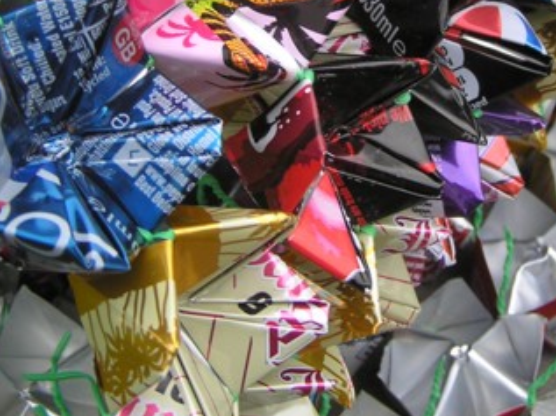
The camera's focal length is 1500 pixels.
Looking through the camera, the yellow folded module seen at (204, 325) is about 347 millimetres away.
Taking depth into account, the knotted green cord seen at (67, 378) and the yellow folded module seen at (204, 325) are 34 millimetres apart.
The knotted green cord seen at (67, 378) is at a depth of 345 millimetres.
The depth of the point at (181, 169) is 318 millimetres.
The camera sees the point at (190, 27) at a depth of 336 millimetres.
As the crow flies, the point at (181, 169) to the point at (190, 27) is 35 millimetres.
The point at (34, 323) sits 354 millimetres from the camera.
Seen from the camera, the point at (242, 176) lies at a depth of 362 millimetres.
